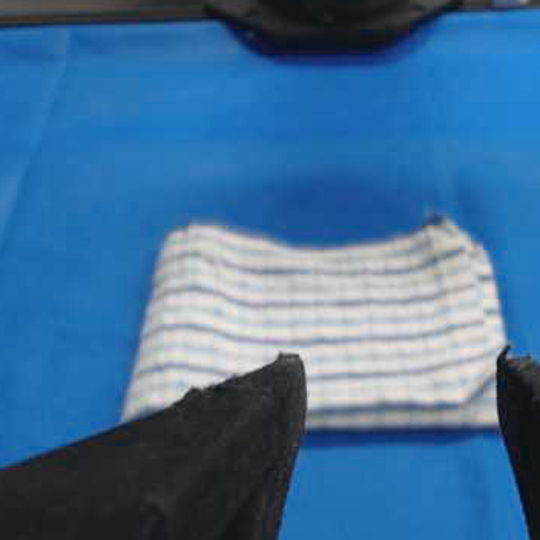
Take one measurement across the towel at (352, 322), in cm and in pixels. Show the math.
True span ≈ 18.2 cm
Edges: (144, 322), (502, 322)
Apparent span = 502 - 144 = 358 px
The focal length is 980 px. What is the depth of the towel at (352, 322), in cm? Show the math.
Depth = focal length · true span / apparent span = 980 · 18.2 / 358 = 49.8 cm
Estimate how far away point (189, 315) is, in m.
0.494
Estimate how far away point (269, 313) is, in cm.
51.0
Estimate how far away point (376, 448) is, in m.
0.450
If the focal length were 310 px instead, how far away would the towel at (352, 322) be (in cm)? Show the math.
Depth = focal length · true span / apparent span = 310 · 18.2 / 358 = 15.8 cm
